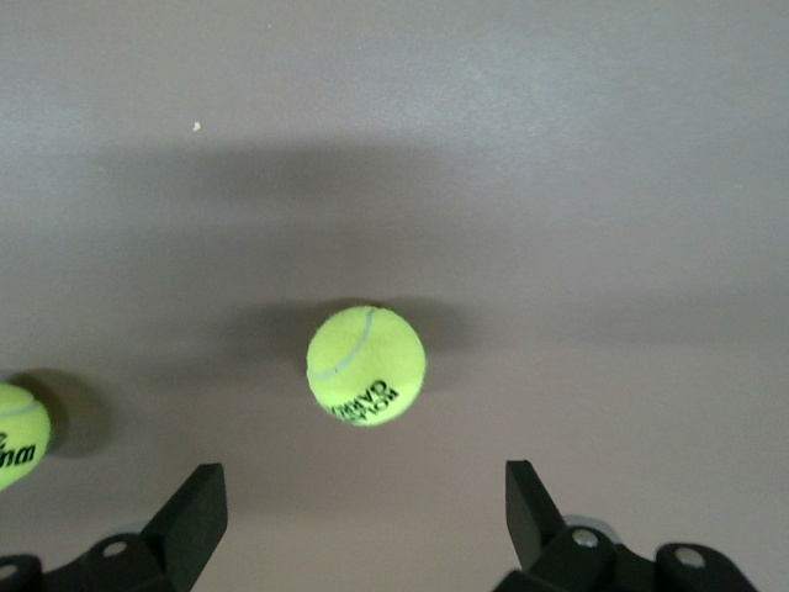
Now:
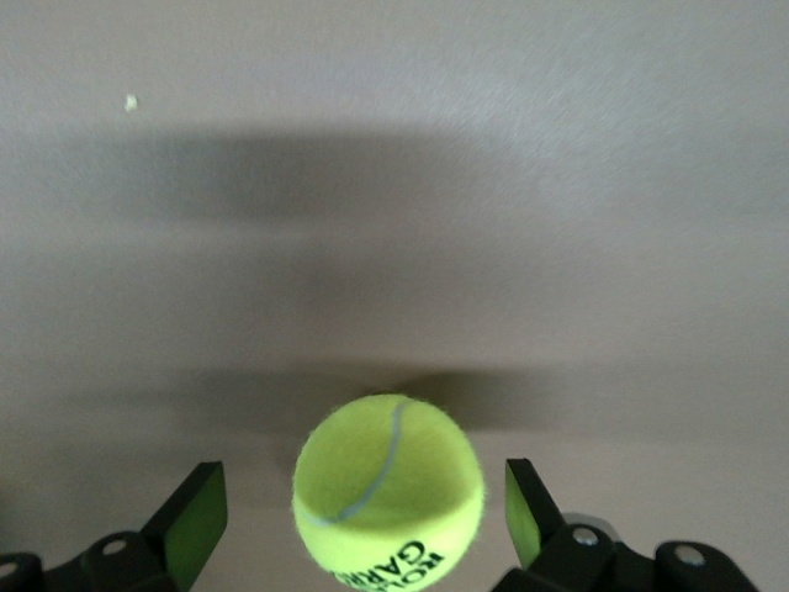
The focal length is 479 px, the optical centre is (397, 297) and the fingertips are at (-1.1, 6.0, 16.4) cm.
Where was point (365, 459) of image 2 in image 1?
[349, 338]
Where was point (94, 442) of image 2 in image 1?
[170, 361]
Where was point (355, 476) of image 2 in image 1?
[344, 347]
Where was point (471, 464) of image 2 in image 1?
[418, 346]
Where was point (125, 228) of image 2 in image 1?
[188, 215]
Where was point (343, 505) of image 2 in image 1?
[336, 363]
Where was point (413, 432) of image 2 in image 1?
[379, 324]
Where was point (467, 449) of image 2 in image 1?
[415, 337]
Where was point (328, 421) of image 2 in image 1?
[327, 321]
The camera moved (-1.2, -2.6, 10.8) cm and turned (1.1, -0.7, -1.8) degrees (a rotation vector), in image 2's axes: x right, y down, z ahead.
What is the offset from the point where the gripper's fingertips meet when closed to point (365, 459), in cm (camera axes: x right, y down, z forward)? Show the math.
In image 1: (349, 338)
Lens distortion: small
Without the rotation = (349, 338) rotated by (-1.1, 0.7, 1.8) degrees = (353, 346)
Shift in y = 346 - 459 = -113 px
Pixels from centre = 346 - 297 = 49 px
Depth = (focal length * move down - pixels from centre * move ahead) / shift = (479 * (-2.6) - 49 * 10.8) / (-113) = (-1245.4 - 529.2) / (-113) = -1774.6 / (-113) = 15.7 cm
Right of the camera = (x - centre x) * depth / focal length = (365 - 397) * 15.7 / 479 = -1.0 cm
Down from the camera = (y - centre y) * depth / focal length = (459 - 297) * 15.7 / 479 = 5.3 cm
Offset = (right, down, depth) - fingertips = (-1.0, 5.3, 15.7) - (-1.1, 6.0, 16.4) = (0.1, -0.7, -0.7) cm
Between the fingers? yes
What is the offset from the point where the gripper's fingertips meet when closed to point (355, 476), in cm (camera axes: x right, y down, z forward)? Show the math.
In image 1: (344, 347)
Lens distortion: small
Without the rotation = (344, 347) rotated by (-1.1, 0.7, 1.8) degrees = (348, 355)
Shift in y = 355 - 476 = -121 px
Pixels from centre = 355 - 297 = 58 px
Depth = (focal length * move down - pixels from centre * move ahead) / shift = (479 * (-2.6) - 58 * 10.8) / (-121) = (-1245.4 - 626.4) / (-121) = -1871.8 / (-121) = 15.5 cm
Right of the camera = (x - centre x) * depth / focal length = (355 - 397) * 15.5 / 479 = -1.4 cm
Down from the camera = (y - centre y) * depth / focal length = (476 - 297) * 15.5 / 479 = 5.8 cm
Offset = (right, down, depth) - fingertips = (-1.4, 5.8, 15.5) - (-1.1, 6.0, 16.4) = (-0.3, -0.2, -0.9) cm
Between the fingers? yes
